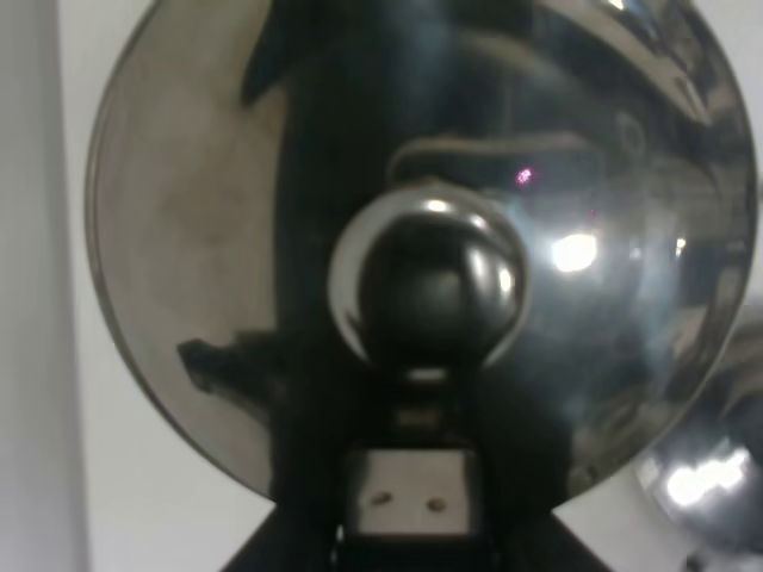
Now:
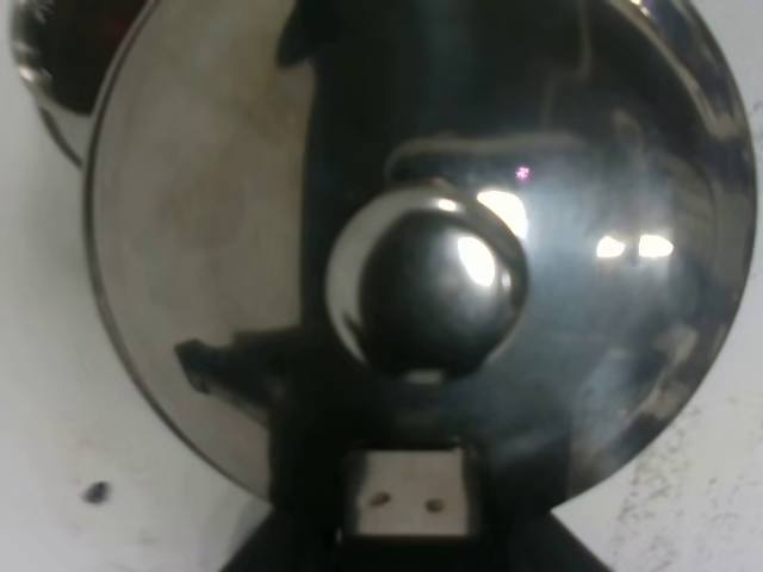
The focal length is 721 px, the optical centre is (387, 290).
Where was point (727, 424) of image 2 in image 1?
out of view
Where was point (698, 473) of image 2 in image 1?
out of view
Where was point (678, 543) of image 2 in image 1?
out of view
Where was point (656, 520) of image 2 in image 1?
out of view
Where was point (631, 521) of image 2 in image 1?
out of view
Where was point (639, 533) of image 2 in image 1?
out of view
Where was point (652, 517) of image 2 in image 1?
out of view
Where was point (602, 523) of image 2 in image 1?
out of view
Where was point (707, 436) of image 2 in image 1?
out of view
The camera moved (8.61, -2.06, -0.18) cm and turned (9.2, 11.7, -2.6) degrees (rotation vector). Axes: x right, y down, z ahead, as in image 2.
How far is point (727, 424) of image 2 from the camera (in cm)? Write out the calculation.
Same point in image 1: out of view, so can't triangulate
Depth by eye ≈ 21.7 cm
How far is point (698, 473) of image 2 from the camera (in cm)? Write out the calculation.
Same point in image 1: out of view, so can't triangulate
Depth by eye ≈ 22.0 cm
